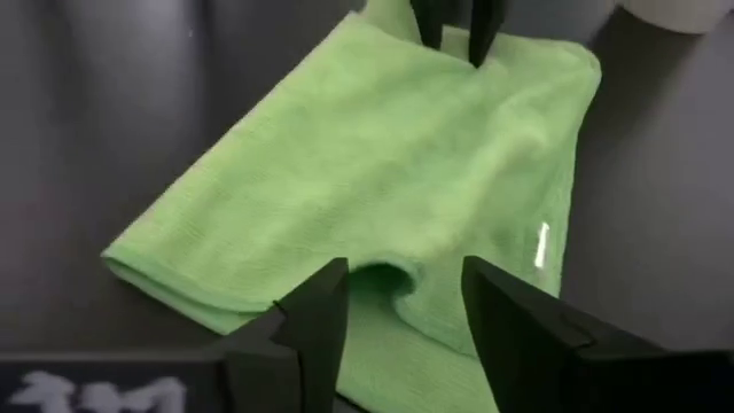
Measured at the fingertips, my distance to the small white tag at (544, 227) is 107 mm.
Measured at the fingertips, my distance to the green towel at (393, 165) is 92 mm.
